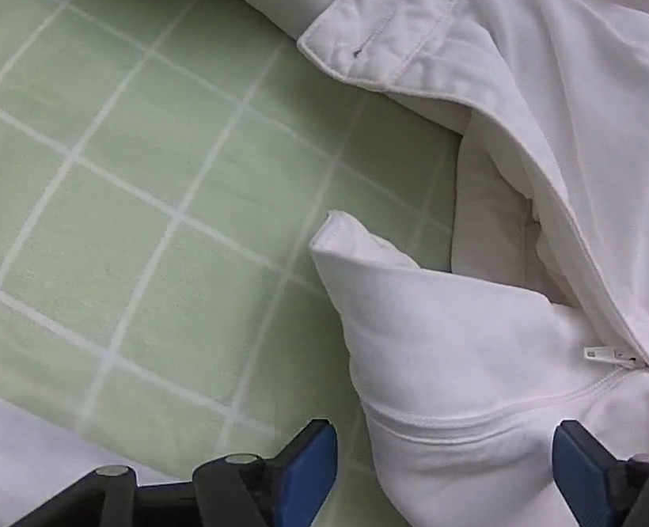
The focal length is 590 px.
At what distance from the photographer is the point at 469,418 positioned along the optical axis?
0.146 meters

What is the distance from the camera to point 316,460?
0.437ft

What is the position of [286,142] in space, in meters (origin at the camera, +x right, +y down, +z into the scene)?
(-0.015, -0.043, 0.217)

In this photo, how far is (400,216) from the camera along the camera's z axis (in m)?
0.228

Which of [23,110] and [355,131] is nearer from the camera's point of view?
[23,110]

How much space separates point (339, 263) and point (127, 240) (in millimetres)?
69

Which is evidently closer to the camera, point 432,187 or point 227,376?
point 227,376

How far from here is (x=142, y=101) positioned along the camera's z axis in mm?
196

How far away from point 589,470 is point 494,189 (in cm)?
14.4

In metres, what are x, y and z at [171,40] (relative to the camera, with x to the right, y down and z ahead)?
(-0.059, -0.081, 0.208)

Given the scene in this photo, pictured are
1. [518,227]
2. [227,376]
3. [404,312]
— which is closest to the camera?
[404,312]

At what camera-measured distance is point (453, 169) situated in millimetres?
248

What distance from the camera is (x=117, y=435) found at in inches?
6.35

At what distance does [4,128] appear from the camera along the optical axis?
0.171 m

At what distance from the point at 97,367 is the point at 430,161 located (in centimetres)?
15.1

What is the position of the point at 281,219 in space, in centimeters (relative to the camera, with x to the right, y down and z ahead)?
(-1.5, -1.5, 20.6)

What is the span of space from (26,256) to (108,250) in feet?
0.085

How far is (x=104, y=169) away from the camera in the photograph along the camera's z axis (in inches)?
7.20

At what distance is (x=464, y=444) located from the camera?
147mm

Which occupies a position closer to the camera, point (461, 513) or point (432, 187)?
point (461, 513)

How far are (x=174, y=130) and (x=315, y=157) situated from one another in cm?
5.3

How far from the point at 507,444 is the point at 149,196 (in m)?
0.130

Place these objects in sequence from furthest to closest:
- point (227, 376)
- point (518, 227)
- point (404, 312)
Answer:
1. point (518, 227)
2. point (227, 376)
3. point (404, 312)
